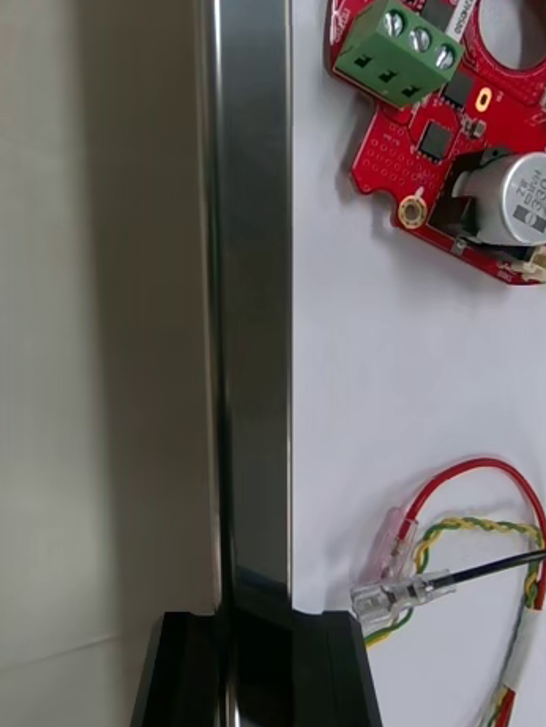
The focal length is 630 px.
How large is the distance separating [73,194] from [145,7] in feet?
0.109

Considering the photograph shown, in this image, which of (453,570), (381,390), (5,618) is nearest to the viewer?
(5,618)

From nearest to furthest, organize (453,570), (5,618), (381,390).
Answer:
(5,618), (381,390), (453,570)

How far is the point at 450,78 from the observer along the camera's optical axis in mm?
124

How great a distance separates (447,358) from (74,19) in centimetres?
10.9

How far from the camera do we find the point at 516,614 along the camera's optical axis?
0.634ft

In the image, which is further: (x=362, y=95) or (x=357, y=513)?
(x=357, y=513)

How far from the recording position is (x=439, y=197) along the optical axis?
0.138m

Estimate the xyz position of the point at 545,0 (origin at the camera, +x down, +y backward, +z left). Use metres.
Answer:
(-0.083, -0.137, -0.062)

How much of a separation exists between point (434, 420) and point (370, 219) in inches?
2.15

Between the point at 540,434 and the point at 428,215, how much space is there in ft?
0.249

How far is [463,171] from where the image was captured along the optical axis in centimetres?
13.8

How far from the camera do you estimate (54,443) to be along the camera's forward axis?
0.372 ft

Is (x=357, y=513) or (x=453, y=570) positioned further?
(x=453, y=570)

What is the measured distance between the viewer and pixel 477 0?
12.8 centimetres

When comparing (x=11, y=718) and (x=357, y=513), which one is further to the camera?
(x=357, y=513)

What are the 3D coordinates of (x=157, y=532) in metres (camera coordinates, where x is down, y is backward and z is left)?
(0.034, -0.126, 0.023)

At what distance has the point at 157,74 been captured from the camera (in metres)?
0.102

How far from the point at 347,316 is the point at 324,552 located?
0.059 meters

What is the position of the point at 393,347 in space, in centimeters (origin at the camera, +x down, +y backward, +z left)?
(-0.4, -14.6, -2.8)

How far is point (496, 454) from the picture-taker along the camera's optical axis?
171 mm

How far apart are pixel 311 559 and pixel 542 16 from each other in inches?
5.42

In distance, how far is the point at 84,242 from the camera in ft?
0.345
